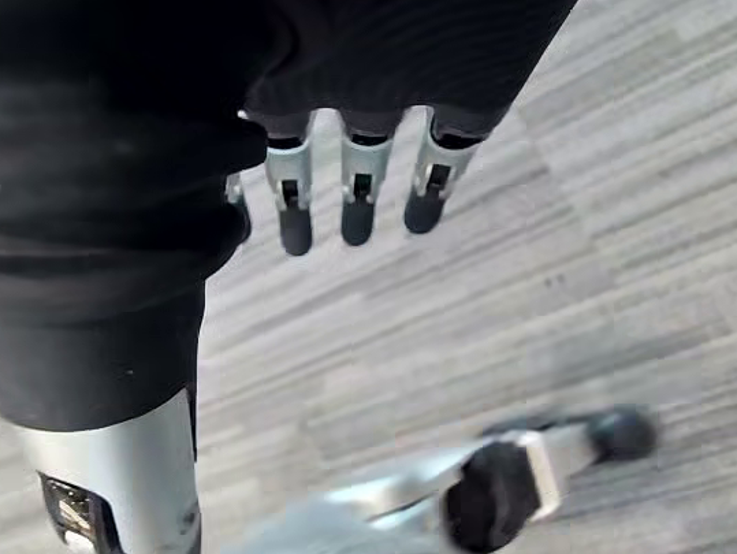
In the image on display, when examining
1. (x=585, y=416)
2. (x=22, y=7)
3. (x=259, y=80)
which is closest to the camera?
(x=22, y=7)

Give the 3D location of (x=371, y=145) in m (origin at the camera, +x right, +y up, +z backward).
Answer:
(0.001, 0.045, -0.148)

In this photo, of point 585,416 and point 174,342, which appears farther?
point 585,416

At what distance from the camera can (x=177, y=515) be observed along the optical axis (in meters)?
0.076

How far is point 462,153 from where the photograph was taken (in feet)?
0.481

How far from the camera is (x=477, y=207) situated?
1.798 feet

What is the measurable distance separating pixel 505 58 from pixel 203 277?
0.223ft

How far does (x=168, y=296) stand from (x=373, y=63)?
0.176 feet

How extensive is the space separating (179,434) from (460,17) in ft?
0.284

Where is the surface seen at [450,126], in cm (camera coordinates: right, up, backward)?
(2.0, 3.7, -10.7)

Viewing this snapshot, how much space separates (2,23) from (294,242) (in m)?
0.150

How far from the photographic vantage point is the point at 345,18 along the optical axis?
64mm

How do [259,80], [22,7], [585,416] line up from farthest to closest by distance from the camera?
[585,416] → [259,80] → [22,7]

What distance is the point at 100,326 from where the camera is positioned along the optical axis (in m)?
0.055

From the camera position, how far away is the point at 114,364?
59mm

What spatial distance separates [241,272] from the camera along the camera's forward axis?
25.18 inches

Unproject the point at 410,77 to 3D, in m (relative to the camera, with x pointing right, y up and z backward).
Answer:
(0.008, 0.038, -0.083)

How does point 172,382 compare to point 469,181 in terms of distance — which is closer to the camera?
point 172,382

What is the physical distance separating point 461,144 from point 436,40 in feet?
0.205

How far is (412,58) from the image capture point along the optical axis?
3.05 inches

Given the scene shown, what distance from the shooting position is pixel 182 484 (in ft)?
0.250
